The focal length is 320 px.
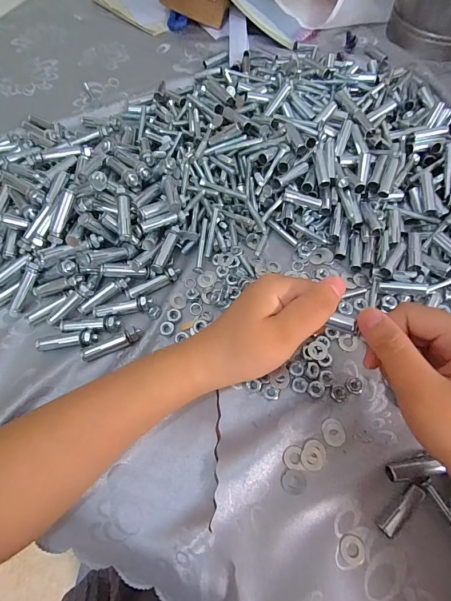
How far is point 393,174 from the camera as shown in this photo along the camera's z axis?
0.31 m

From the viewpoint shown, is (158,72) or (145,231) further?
(158,72)

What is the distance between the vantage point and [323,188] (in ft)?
1.07

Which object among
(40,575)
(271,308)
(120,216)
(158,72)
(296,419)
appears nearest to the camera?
(271,308)

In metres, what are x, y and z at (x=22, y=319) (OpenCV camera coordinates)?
(-0.196, 0.018, 0.308)

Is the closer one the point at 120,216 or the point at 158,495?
the point at 158,495

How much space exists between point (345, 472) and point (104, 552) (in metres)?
0.19

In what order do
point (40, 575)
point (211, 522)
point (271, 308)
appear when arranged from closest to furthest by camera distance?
point (271, 308) < point (211, 522) < point (40, 575)

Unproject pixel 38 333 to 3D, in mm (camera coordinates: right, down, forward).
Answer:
(-174, 31, 296)

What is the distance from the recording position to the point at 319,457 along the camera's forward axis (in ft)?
0.81

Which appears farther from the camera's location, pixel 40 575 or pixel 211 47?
pixel 40 575

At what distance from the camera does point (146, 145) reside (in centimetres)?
36.4

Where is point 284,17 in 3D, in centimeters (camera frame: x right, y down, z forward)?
(8.7, -41.8, 46.9)

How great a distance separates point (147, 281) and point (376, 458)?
24.5 cm

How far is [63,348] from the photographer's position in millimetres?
291

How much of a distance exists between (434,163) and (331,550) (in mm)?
367

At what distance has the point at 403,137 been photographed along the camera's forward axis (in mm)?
360

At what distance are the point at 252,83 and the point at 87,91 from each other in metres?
0.25

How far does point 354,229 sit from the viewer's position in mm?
325

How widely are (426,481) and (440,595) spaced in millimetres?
66

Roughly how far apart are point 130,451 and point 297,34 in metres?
0.59

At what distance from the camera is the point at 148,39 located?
1.675 feet

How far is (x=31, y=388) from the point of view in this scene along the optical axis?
27.3 centimetres
